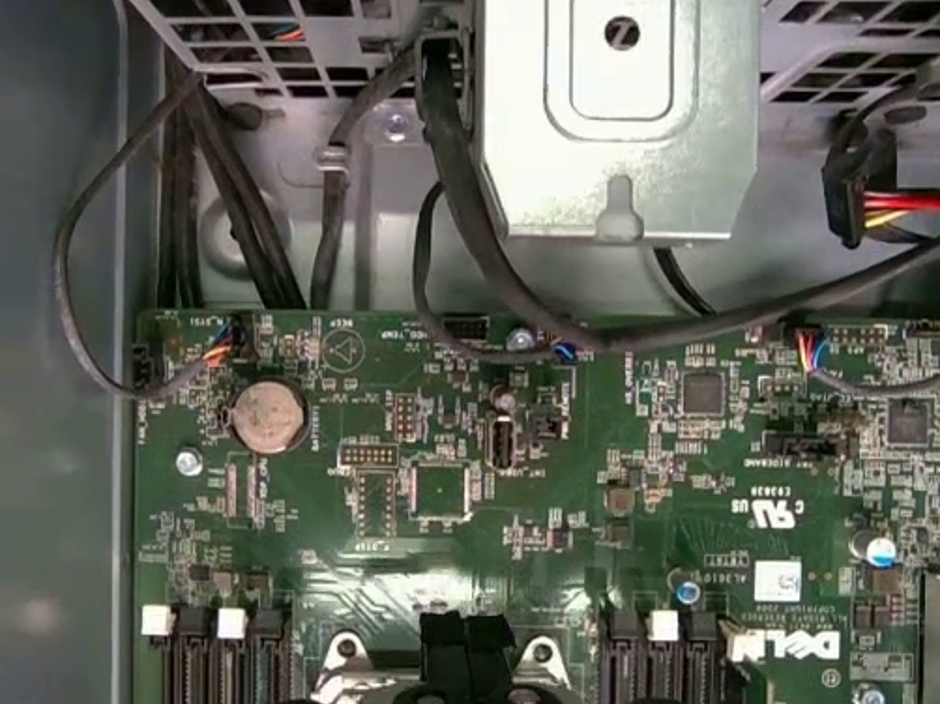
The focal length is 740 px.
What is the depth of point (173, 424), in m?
0.213
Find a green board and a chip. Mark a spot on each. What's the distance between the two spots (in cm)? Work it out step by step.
Green board: pixel (658, 463), depth ≈ 21.0 cm
Chip: pixel (705, 384), depth ≈ 20.9 cm
Gap in the image plane ≈ 2.6 cm
Depth gap = 21.0 - 20.9 = 0.1 cm
Straight-line distance = sqrt(gap in the image plane^2 + depth gap^2) = sqrt(2.6^2 + 0.1^2) = 2.6 cm
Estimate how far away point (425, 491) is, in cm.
21.1
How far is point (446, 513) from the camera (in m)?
0.211
